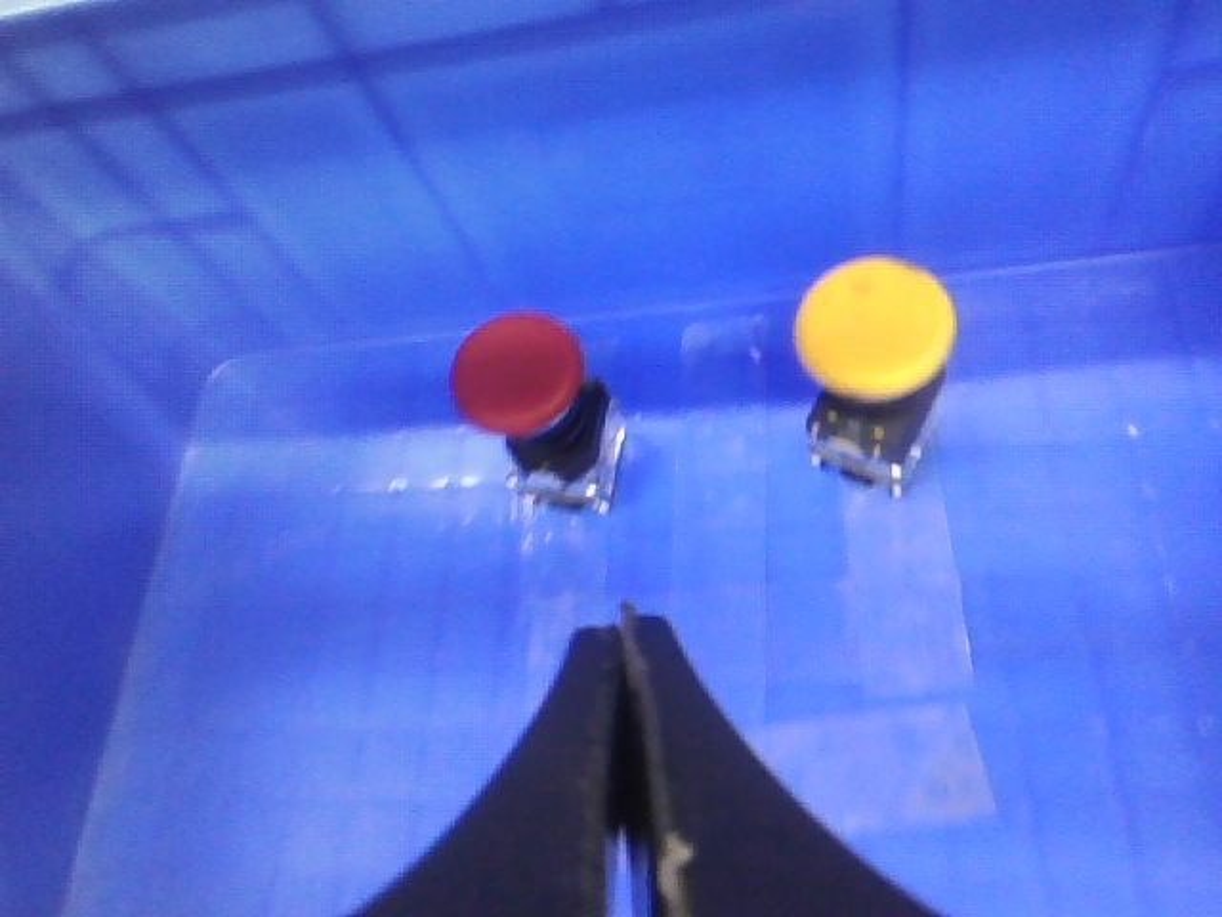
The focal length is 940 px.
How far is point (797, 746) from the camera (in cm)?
27.0
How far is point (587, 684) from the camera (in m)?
0.096
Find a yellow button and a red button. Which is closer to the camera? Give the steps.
Yellow button: pixel (875, 319), depth ≈ 23.5 cm
Red button: pixel (520, 367), depth ≈ 26.0 cm
Compare the depths: 23.5 < 26.0
Closer to the camera: yellow button
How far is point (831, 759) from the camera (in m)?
0.266
